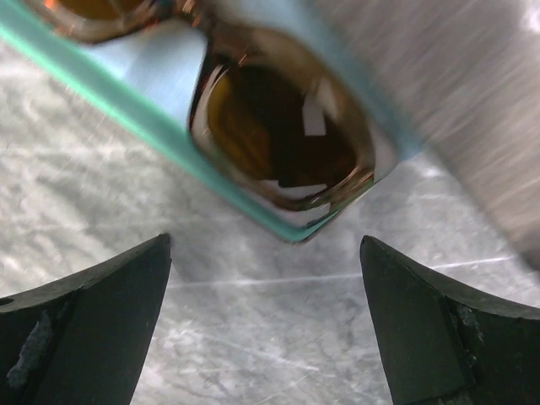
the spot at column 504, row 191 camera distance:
15.5 centimeters
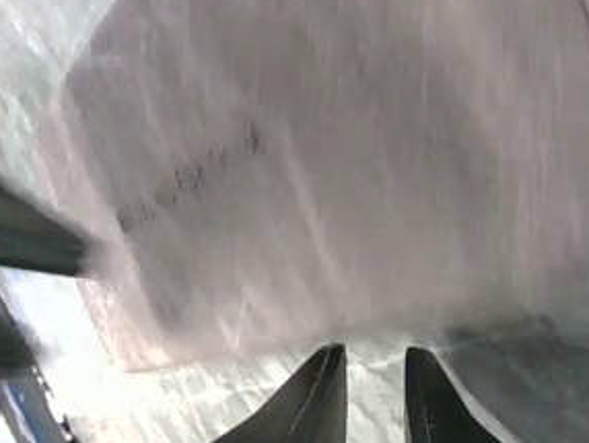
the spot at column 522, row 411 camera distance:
13.9 centimeters
